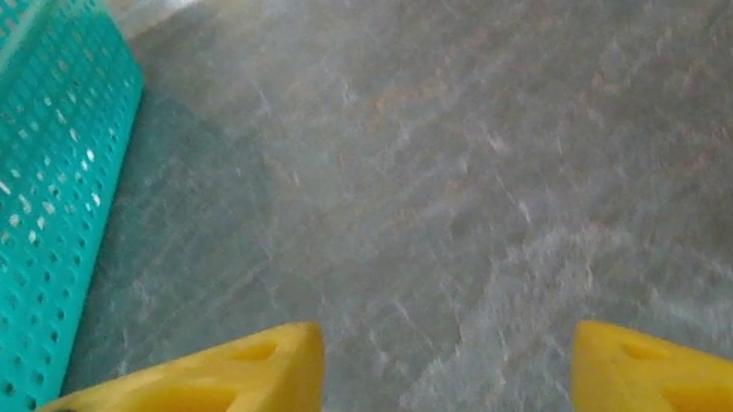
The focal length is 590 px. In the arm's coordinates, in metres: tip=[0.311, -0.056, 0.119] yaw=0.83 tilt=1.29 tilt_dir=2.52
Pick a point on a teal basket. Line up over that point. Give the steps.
Teal basket: pixel (50, 72)
Where the gripper would land: below the picture
Offset right in the picture ≈ -0.231 m
Offset up in the picture ≈ 0.199 m
Picture right, in the arm's axes = (cos(yaw), sin(yaw)) = (cos(0.83), sin(0.83)) = (0.675, 0.738)
Picture up, in the arm's axes = (-sin(yaw), cos(yaw)) = (-0.738, 0.675)
Move = offset right * picture right + offset up * picture up = -0.231 * (0.675, 0.738) + 0.199 * (-0.738, 0.675) = (-0.303, -0.036) m
Target = tip + move = (0.311, -0.056) + (-0.303, -0.036) = (0.008, -0.092) m
Distance to move = sqrt((-0.303)^2 + (-0.036)^2) = 0.305 m
Lined up before moving (within 0.02 m)? 0.305 >= 0.02, so no
